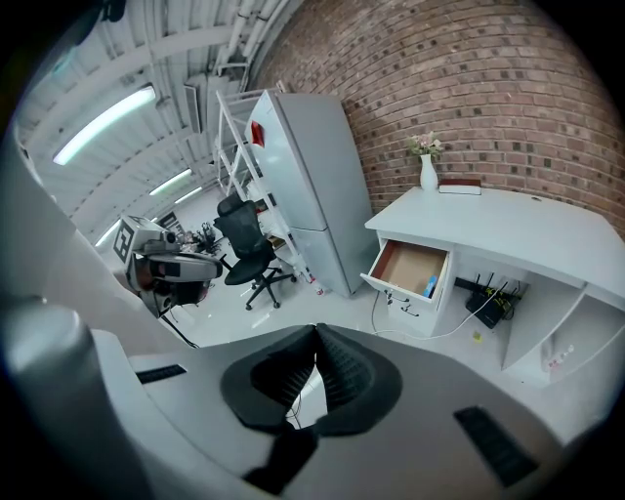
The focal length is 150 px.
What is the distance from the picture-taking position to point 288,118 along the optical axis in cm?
68.8

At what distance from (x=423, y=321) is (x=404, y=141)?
119.7 centimetres

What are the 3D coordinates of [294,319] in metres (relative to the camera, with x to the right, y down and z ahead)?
(-0.184, 0.655, 1.311)

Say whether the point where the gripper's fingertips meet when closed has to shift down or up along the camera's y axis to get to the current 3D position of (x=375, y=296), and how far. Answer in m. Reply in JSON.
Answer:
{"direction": "down", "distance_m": 0.360}

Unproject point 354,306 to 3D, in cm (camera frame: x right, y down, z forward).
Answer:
(35.6, 49.0, 122.5)

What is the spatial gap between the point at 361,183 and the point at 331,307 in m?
1.112

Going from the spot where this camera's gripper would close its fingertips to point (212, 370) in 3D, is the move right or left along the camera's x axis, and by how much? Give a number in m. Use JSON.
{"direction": "left", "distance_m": 0.037}

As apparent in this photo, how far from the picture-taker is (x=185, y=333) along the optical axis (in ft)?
5.113

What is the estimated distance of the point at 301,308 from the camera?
1.414 m

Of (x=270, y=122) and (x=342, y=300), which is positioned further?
(x=342, y=300)

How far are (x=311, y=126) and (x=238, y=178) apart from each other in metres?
1.591

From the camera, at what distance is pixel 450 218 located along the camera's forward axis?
1.602ft

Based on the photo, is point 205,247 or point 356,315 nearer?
point 356,315

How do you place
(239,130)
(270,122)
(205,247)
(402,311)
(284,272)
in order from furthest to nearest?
(205,247), (284,272), (239,130), (402,311), (270,122)

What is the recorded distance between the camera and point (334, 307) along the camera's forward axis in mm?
1295

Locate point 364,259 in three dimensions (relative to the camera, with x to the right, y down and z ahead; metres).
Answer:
(0.470, 0.087, 1.337)

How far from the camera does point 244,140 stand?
1.095 m

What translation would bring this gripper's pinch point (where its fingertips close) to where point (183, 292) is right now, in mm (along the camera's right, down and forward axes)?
(-199, 14, 78)

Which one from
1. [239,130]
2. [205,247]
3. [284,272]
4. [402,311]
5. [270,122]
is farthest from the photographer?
[205,247]

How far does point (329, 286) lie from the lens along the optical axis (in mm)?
1455

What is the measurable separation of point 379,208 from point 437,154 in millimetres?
683

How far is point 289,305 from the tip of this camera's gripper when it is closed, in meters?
1.500

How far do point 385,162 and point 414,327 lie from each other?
123.5cm

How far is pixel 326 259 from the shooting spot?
46.52 inches

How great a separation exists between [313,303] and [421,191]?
128.6cm

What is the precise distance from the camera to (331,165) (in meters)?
0.927

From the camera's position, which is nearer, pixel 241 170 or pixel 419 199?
pixel 419 199
